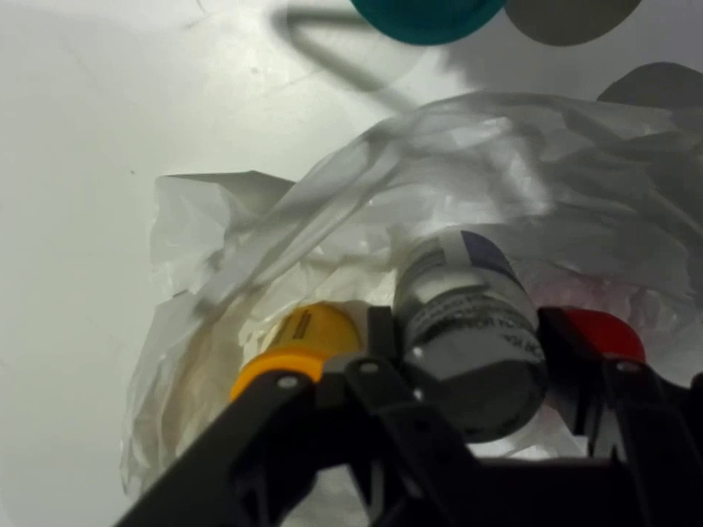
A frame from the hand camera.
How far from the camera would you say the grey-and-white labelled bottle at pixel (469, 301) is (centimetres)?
14.6 centimetres
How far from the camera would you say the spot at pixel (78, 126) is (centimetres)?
22.7 centimetres
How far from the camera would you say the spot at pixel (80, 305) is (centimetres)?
26.0 centimetres
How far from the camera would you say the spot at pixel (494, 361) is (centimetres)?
14.0 centimetres
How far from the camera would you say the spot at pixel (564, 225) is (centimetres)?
21.6 centimetres
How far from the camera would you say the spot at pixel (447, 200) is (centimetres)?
21.9 centimetres
